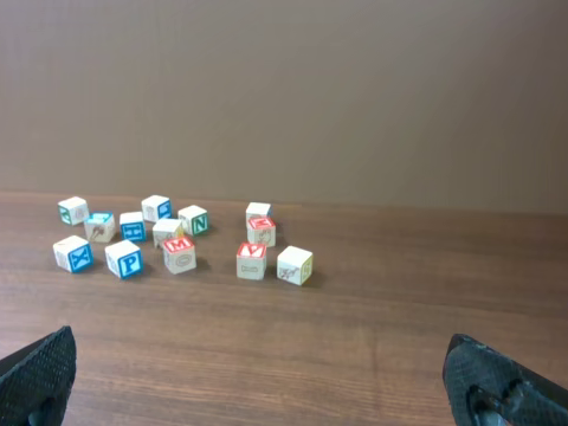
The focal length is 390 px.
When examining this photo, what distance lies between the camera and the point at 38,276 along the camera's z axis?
1.409 feet

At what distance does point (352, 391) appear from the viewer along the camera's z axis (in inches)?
12.13

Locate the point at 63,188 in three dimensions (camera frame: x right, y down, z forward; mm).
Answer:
(-389, -43, 651)

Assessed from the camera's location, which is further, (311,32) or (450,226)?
(450,226)

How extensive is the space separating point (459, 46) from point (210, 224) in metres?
0.42

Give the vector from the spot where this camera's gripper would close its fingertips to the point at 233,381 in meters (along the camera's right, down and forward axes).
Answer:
(-0.035, 0.103, 0.216)

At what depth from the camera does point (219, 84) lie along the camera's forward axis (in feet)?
1.83

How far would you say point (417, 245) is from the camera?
1.706 ft

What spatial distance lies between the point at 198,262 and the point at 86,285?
5.04 inches

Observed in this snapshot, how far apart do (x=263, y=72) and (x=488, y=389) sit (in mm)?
528

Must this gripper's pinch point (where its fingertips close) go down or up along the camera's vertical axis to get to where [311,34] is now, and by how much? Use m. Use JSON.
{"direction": "up", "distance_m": 0.276}

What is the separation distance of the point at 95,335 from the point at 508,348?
38.0cm

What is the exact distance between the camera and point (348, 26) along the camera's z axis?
1.690 feet

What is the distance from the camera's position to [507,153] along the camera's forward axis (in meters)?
0.58

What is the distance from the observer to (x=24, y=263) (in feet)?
1.49

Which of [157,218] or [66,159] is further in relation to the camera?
[66,159]

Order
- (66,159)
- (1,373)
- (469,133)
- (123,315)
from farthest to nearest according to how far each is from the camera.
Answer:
(66,159), (469,133), (123,315), (1,373)

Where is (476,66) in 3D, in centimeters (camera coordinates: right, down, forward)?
(25.8, -19.7, 53.0)

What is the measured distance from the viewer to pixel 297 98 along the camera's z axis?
56.1 cm

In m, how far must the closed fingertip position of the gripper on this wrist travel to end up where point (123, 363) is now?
0.28

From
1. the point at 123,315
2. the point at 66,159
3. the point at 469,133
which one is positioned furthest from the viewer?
the point at 66,159

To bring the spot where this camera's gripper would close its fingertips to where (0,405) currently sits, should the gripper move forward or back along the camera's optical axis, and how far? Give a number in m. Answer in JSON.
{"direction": "back", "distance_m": 0.029}

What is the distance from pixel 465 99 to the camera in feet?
1.80

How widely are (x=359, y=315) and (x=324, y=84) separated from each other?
12.90 inches

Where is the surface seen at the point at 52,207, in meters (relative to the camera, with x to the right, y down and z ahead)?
(-0.376, -0.009, 0.599)

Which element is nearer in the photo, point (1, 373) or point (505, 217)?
point (1, 373)

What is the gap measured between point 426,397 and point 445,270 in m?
0.20
